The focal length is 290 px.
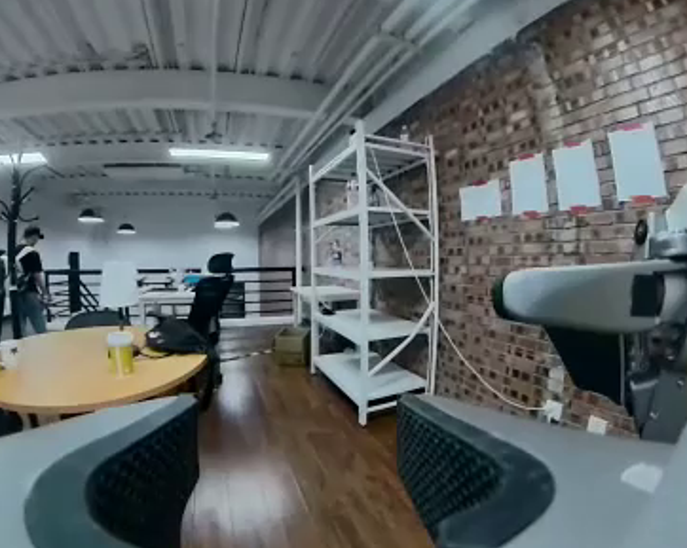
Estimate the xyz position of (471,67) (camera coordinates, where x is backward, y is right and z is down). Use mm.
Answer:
(-1550, 859, -1294)

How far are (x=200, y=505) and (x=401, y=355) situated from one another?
6.032 ft

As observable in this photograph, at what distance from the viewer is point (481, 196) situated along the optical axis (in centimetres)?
165.5

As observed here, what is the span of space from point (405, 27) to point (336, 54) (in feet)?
2.990

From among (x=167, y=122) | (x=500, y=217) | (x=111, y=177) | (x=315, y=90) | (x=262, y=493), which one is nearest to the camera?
(x=262, y=493)

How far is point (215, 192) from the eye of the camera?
15.270 feet

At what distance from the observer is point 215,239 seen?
4.813 metres

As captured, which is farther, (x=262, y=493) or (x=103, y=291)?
(x=262, y=493)

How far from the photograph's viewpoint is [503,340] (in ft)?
5.095

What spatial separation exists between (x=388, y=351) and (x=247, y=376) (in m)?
1.311

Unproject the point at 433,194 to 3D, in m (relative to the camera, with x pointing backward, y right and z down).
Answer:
(-1.958, 0.636, -0.548)

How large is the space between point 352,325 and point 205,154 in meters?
2.537

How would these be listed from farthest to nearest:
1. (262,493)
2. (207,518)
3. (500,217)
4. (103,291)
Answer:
(500,217), (262,493), (207,518), (103,291)

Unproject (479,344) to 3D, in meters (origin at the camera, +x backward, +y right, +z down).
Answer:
(-1.708, 0.836, 0.430)

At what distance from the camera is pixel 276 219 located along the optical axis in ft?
17.957

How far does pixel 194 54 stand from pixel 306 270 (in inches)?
136.89

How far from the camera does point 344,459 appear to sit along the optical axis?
1453mm

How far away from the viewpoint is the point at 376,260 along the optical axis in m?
2.782

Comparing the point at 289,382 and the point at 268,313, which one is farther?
the point at 268,313

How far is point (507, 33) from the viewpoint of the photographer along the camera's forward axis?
125.6 centimetres

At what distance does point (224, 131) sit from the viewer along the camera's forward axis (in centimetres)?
356.3

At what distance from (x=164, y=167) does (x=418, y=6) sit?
4.335 meters

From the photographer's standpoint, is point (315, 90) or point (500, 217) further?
point (315, 90)
